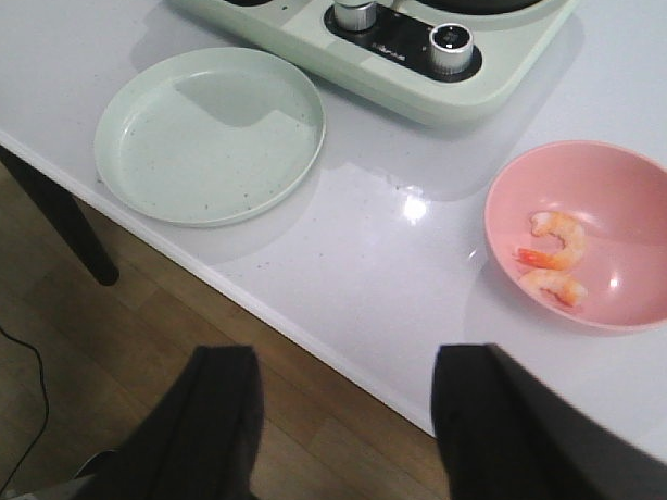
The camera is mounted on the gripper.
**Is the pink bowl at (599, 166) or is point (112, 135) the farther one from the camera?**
point (112, 135)

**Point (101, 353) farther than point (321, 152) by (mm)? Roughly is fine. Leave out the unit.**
785

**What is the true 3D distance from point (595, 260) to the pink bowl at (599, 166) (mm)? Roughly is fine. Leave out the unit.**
63

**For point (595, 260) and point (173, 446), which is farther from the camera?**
point (595, 260)

